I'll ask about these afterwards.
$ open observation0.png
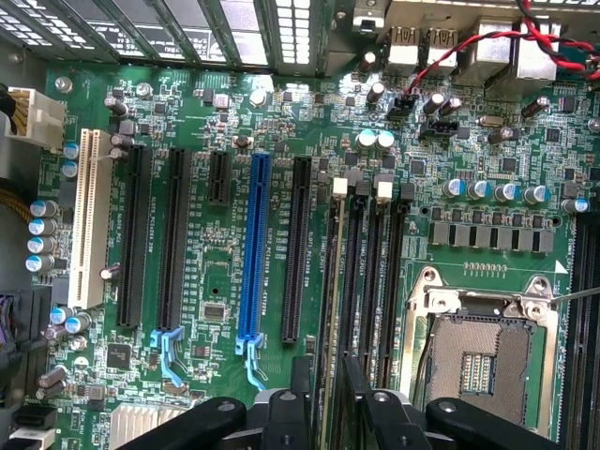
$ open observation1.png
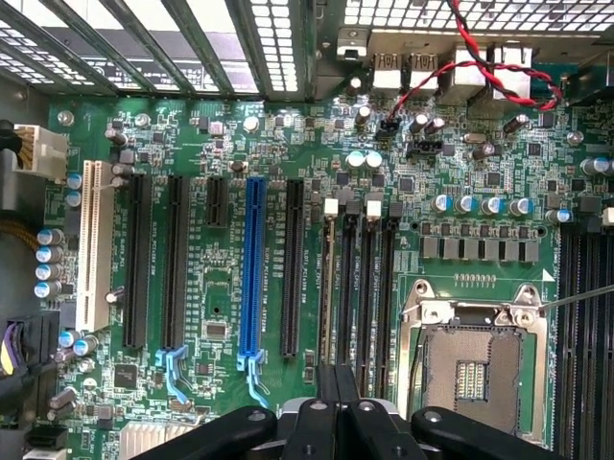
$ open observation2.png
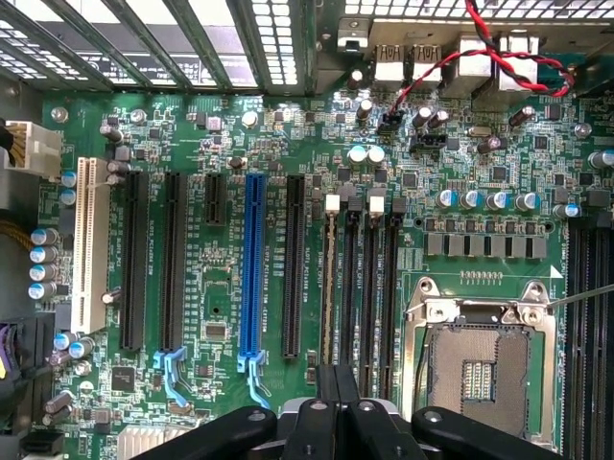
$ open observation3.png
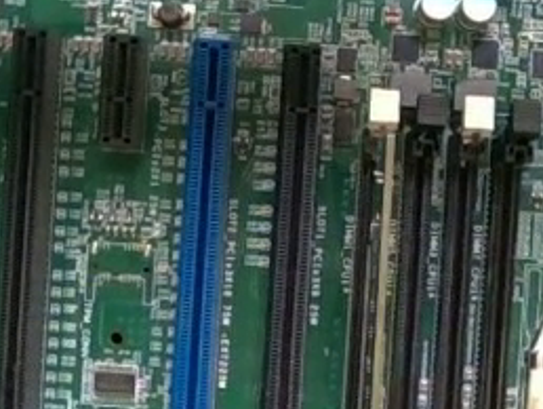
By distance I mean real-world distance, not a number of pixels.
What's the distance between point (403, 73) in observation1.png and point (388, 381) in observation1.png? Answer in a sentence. Point (403, 73) in observation1.png and point (388, 381) in observation1.png are 6.3 in apart.
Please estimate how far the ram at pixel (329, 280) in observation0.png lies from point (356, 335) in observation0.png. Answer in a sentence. The distance from the ram at pixel (329, 280) in observation0.png to point (356, 335) in observation0.png is 1.2 in.
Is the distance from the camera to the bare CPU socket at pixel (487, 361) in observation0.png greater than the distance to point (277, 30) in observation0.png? Yep
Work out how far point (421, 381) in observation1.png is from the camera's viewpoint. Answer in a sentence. The distance between the lens and point (421, 381) in observation1.png is 7.8 in.
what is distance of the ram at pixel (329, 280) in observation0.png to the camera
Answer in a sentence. The distance from the camera to the ram at pixel (329, 280) in observation0.png is 7.4 in.
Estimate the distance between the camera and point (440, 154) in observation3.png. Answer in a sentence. The distance from the camera to point (440, 154) in observation3.png is 7.6 in.
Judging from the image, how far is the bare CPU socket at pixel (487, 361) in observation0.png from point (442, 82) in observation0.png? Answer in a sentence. The 3D distance between the bare CPU socket at pixel (487, 361) in observation0.png and point (442, 82) in observation0.png comes to 5.7 in.
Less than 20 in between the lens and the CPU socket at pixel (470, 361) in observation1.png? Yep
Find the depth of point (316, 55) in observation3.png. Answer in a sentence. The camera depth at point (316, 55) in observation3.png is 7.5 in.
